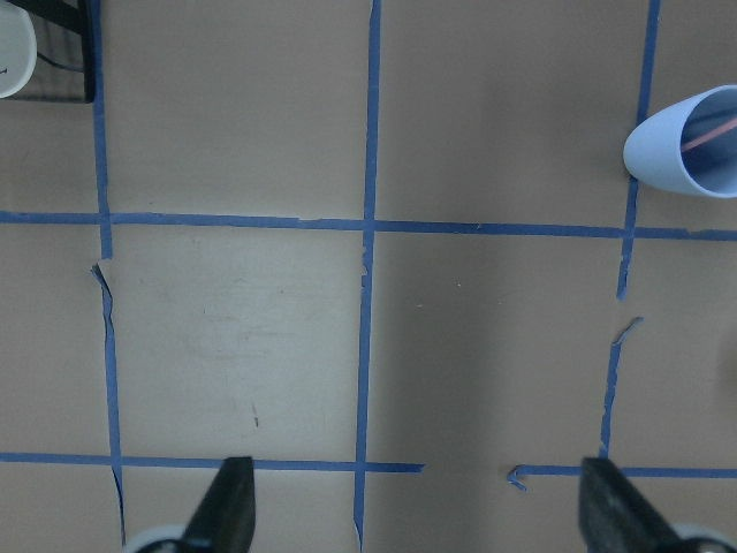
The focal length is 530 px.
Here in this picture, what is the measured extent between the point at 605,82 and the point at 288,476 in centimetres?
47.4

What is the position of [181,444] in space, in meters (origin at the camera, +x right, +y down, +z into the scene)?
(-0.187, 0.162, 0.524)

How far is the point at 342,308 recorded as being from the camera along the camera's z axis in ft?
1.651

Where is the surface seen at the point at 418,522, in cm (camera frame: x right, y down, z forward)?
(4.8, 24.7, 54.1)

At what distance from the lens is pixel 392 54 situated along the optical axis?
466mm

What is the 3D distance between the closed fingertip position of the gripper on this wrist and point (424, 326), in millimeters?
349

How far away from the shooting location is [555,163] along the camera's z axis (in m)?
0.483

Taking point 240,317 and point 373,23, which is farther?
point 240,317

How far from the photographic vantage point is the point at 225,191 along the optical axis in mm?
484

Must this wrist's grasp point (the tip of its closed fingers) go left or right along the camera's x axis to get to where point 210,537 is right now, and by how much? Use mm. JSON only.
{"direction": "left", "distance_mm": 46}

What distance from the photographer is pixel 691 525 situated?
21.45 inches

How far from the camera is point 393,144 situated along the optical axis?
1.570ft

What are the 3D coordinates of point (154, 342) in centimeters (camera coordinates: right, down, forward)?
(-20.6, 6.1, 50.7)

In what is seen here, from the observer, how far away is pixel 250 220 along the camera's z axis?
1.603ft

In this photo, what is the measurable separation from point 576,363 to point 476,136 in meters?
0.236

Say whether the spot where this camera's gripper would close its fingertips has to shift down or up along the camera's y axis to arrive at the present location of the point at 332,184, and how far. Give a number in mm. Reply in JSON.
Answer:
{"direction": "up", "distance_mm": 142}

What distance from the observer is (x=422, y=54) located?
1.529 feet

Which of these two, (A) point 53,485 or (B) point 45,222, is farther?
(A) point 53,485

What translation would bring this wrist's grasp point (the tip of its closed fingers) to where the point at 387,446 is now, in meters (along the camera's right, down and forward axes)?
(0.003, 0.108, 0.367)

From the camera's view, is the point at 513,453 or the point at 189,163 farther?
the point at 513,453

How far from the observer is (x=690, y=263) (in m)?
0.499

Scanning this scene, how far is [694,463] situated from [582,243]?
25.6cm

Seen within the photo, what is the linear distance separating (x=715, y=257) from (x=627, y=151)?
139 mm

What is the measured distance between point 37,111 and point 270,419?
0.350m

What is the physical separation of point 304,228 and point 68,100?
233 millimetres
